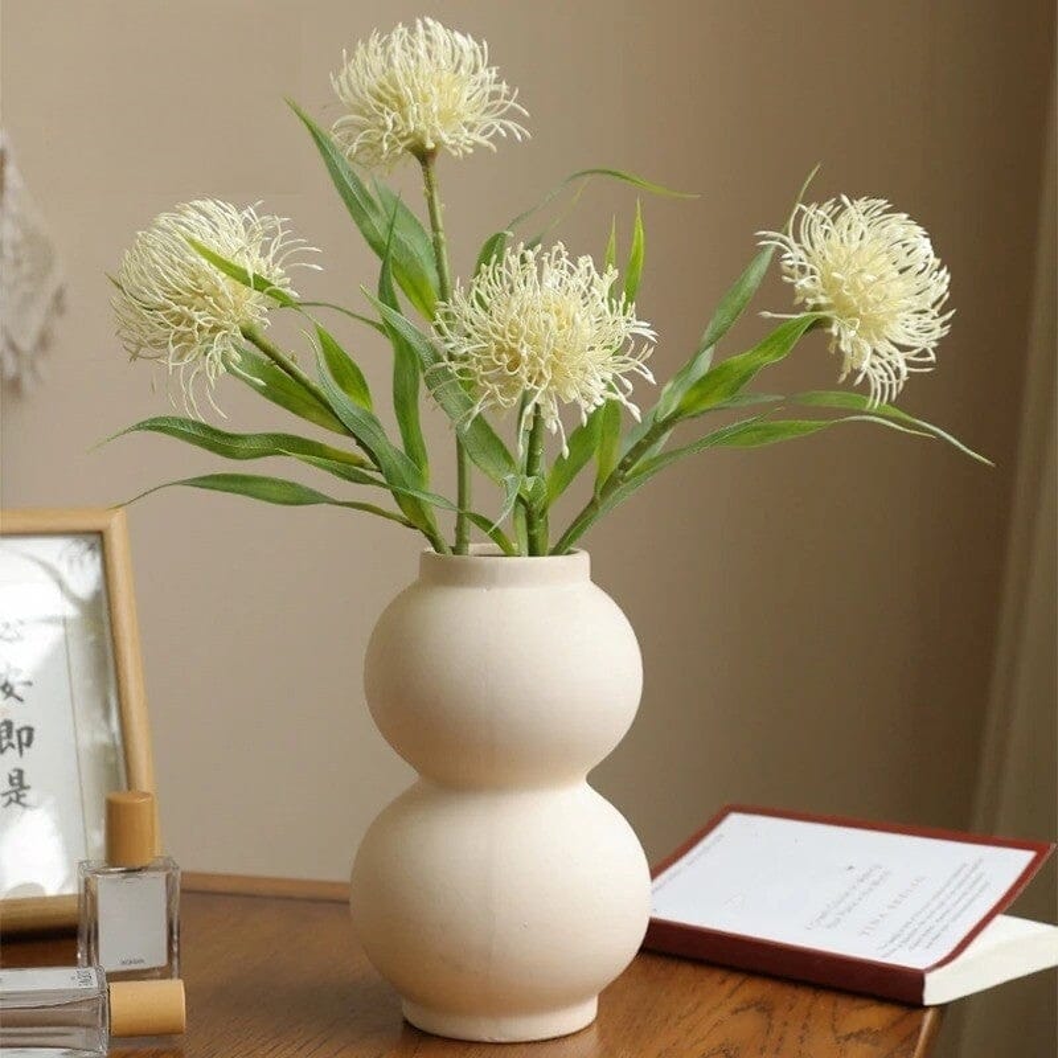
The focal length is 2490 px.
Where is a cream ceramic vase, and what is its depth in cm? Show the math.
Location: (501, 798)
Edges: (497, 1040), (505, 560)
Span in pixels = sqrt((505 - 497)^2 + (1040 - 560)^2) = 480 px
True span: about 20.7 cm
Distance from the camera = focal length * true span / span in pixels = 2490 * 20.7 / 480 = 107.4 cm
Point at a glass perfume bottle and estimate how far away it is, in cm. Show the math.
Location: (130, 897)
Edges: (128, 791), (131, 979)
Span in pixels = sqrt((131 - 128)^2 + (979 - 791)^2) = 188 px
True span: about 8.7 cm
Distance from the camera = focal length * true span / span in pixels = 2490 * 8.7 / 188 = 115.2 cm
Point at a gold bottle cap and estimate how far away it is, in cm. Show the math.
Location: (147, 1008)
Edges: (110, 1009), (185, 1007)
Span in pixels = sqrt((185 - 110)^2 + (1009 - 1007)^2) = 75 px
True span: about 3.3 cm
Distance from the camera = focal length * true span / span in pixels = 2490 * 3.3 / 75 = 109.6 cm
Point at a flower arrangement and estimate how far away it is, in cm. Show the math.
Location: (504, 323)
Edges: (114, 296), (934, 349)
Span in pixels = sqrt((934 - 114)^2 + (349 - 296)^2) = 822 px
True span: about 35.8 cm
Distance from the camera = focal length * true span / span in pixels = 2490 * 35.8 / 822 = 108.4 cm
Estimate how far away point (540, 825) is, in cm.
107.3
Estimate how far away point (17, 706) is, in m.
1.277
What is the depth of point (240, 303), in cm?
106.0
